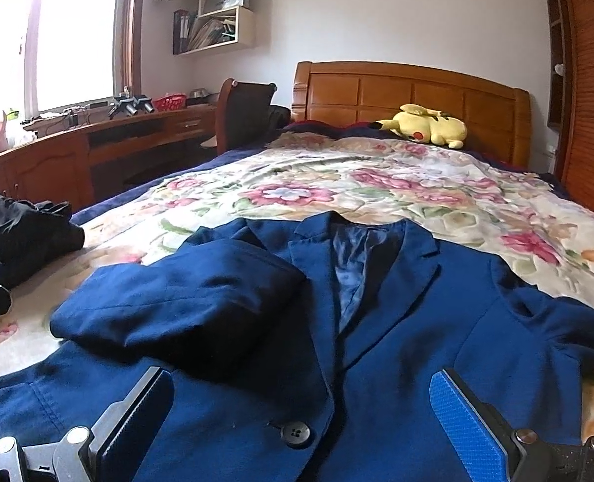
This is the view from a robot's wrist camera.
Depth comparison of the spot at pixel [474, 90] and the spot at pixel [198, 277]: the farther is the spot at pixel [474, 90].
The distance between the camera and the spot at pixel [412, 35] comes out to 1.42 meters.
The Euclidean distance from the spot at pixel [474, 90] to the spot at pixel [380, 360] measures 1.76 meters.
